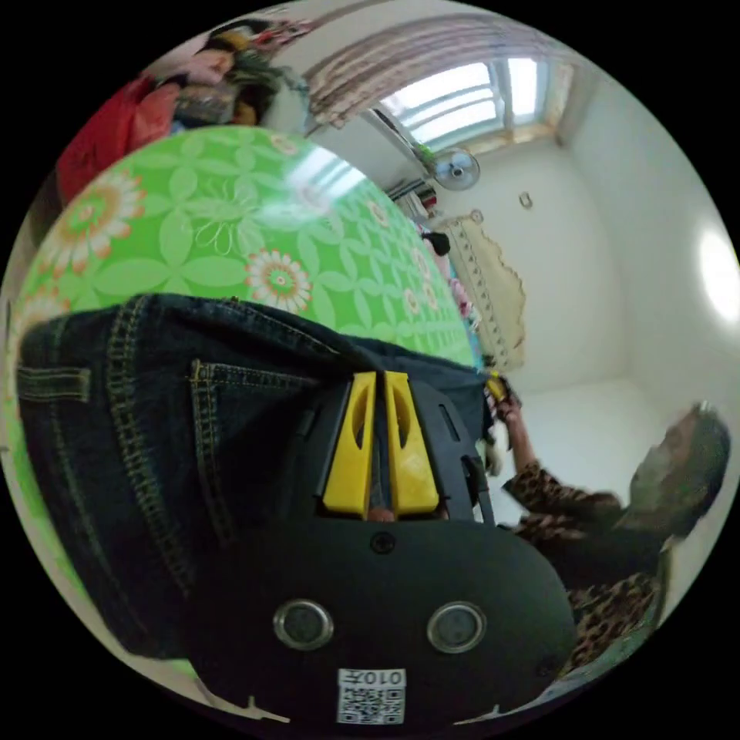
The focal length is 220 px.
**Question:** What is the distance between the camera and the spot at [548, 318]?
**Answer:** ~2.565 metres.

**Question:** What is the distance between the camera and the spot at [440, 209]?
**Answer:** ~2.553 metres.

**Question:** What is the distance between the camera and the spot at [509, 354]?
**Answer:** ~2.802 metres.

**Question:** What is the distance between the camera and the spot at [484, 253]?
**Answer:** ~2.496 metres.

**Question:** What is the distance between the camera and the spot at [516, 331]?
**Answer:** ~2.703 metres.

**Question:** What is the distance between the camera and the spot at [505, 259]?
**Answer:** ~2.477 metres.

